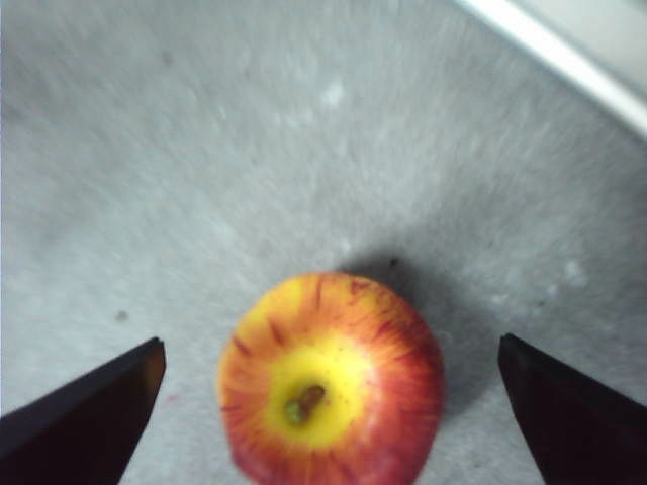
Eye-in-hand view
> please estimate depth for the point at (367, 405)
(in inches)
5 in
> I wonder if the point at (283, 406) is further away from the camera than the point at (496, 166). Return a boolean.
False
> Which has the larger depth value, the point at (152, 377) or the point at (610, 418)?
The point at (152, 377)
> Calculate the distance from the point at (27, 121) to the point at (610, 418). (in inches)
10 in
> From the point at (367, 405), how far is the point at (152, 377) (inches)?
2 in
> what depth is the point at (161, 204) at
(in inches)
8 in
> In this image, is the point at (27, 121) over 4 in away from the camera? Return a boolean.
True
